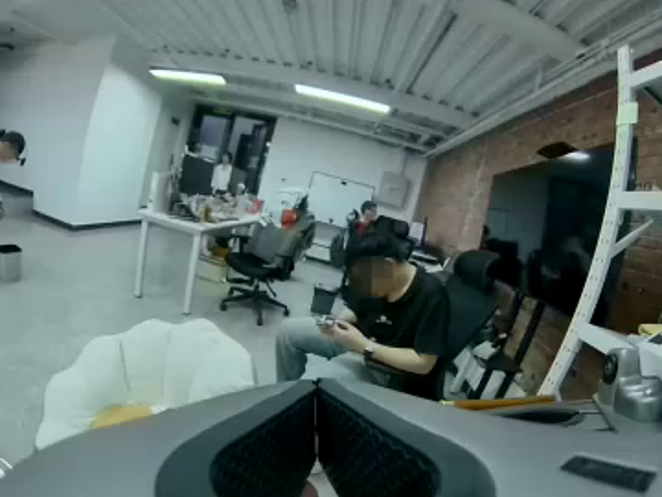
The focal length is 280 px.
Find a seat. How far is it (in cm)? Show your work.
Pixel: (263, 265)
Opposite edges: (230, 268), (282, 278)
Size in pixels = √((282 - 230)² + (278 - 268)²) = 53 px
True size ≈ 46.8 cm
Depth = focal length · true size / size in pixels = 280 · 46.8 / 53 = 247.2 cm
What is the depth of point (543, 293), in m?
1.110
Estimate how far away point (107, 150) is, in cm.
336.4
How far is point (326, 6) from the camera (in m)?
2.057
